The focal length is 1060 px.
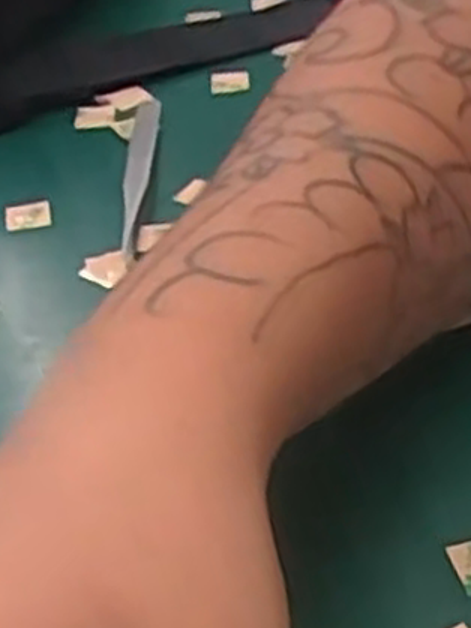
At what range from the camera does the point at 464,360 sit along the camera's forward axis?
29.5cm

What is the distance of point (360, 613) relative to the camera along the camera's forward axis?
0.762 feet

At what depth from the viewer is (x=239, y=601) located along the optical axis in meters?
0.16

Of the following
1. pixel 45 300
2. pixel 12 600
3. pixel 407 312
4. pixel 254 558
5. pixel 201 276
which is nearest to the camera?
pixel 12 600

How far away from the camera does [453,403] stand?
0.28m

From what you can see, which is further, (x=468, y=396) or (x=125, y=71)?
(x=125, y=71)

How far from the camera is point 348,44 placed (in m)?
0.28

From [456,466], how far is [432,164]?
76 mm

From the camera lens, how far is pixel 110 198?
40.2 centimetres

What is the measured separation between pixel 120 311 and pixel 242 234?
31 millimetres

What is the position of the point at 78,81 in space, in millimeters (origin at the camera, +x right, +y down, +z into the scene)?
(-63, -93, 452)

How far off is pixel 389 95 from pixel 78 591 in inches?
6.11

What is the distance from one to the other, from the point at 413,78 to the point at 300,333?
9.2cm

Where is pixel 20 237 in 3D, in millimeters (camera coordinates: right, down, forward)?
(-75, -26, 381)

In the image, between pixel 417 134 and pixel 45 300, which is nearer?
pixel 417 134

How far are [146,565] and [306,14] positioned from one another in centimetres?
38.8

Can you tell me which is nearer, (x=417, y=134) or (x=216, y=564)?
(x=216, y=564)

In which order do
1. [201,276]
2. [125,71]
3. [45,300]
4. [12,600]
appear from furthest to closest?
[125,71]
[45,300]
[201,276]
[12,600]

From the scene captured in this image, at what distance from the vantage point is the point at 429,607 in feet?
0.76

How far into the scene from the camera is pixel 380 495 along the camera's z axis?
0.26 meters

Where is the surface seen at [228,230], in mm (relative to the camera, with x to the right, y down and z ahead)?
(-1, -17, 223)

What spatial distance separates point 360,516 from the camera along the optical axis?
25.2 centimetres

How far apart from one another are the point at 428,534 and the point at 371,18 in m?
0.14
